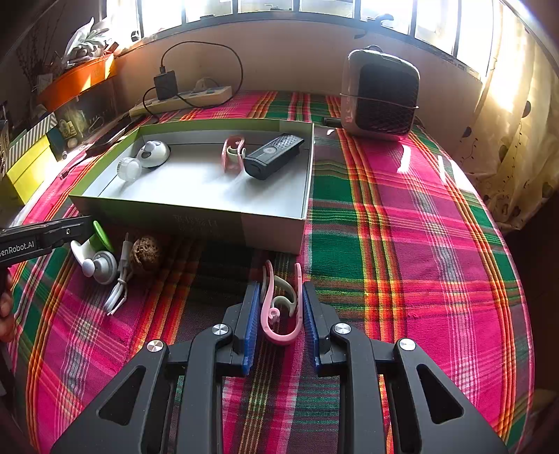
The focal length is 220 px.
<question>distance from camera to the green-rimmed box located at (273, 227)? Reply in plain English.</question>
<answer>Its depth is about 12.8 cm.</answer>
<question>Has the small heater located at (379, 94) got more than 50 cm of space between it and the camera? Answer yes or no.</question>
<answer>No.</answer>
<question>Compute the depth of the green-and-white gadget located at (96, 255) in camera coordinates. Reply in plain English.</question>
<answer>Approximately 11.9 cm.</answer>
<question>So how far away from us is the point at (179, 265) in this picture? Reply in plain English.</question>
<answer>The point at (179, 265) sits about 14.0 cm away.</answer>
<question>In this picture, how far from the camera is the point at (175, 188)? Reply in plain English.</question>
<answer>I'd estimate 19.2 cm.</answer>
